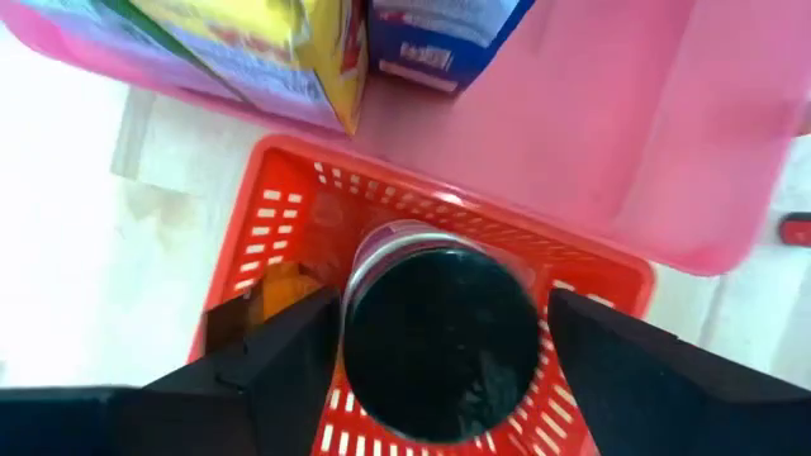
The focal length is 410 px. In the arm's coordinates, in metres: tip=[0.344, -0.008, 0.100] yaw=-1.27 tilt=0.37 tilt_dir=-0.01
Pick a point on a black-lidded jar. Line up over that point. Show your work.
Black-lidded jar: at (437, 332)
Where the gripper would land: (446, 303)
Offset right in the image ≈ -0.007 m
Offset up in the image ≈ -0.002 m
Image right, in the arm's axes = (cos(yaw), sin(yaw)) = (cos(-1.27), sin(-1.27)) = (0.296, -0.955)
Image up, in the arm's axes = (-sin(yaw), cos(yaw)) = (0.955, 0.296)
Move = offset right × image right + offset up × image up = -0.007 × (0.296, -0.955) + (-0.002) × (0.955, 0.296) = (-0.004, 0.006) m
Target = tip + move = (0.344, -0.008) + (-0.004, 0.006) = (0.340, -0.002) m
Distance to move = √((-0.004)² + 0.006²) = 0.007 m
Lined up before moving (within 0.02 m)? 0.007 < 0.02, so yes
